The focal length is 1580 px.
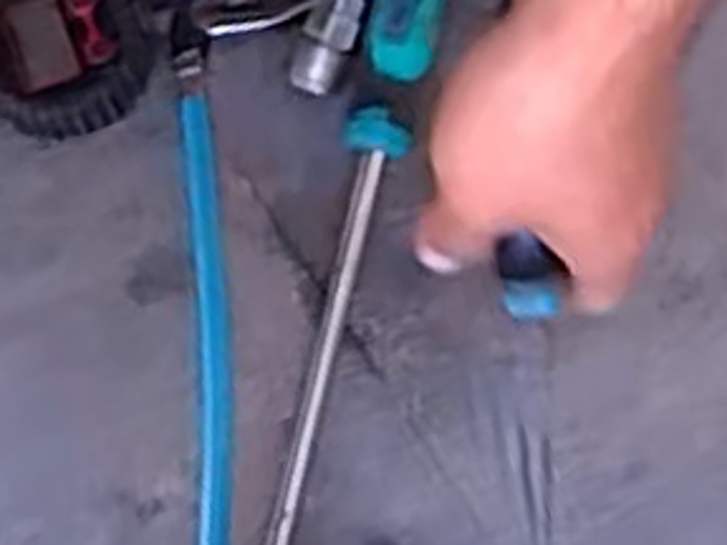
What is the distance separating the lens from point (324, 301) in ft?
2.117

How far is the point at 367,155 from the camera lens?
65.0 cm

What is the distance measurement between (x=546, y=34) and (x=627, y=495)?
25.7cm

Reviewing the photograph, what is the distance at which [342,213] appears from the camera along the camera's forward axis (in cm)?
65.2

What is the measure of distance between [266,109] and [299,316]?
0.293 ft

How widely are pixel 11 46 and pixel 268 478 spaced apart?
20.2cm

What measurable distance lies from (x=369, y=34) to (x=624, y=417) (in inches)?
7.37

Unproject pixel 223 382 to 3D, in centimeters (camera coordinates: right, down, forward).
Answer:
(-5.3, 4.2, 62.4)

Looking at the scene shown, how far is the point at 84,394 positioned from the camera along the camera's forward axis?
2.121ft

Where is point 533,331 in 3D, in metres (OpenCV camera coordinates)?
(0.070, 0.024, 0.644)

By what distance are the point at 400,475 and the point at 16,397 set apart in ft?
0.508

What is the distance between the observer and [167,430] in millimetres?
641

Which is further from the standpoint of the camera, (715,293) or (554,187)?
(715,293)

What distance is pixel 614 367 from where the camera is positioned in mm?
639

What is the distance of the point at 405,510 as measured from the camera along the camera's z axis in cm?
62.9

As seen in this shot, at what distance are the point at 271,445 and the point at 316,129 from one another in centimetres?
13.1

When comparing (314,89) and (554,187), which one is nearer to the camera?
(554,187)

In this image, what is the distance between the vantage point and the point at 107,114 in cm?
66.4

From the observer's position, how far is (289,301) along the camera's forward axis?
0.651 meters

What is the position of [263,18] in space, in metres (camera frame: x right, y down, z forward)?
(-0.042, -0.108, 0.671)

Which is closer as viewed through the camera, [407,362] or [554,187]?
[554,187]
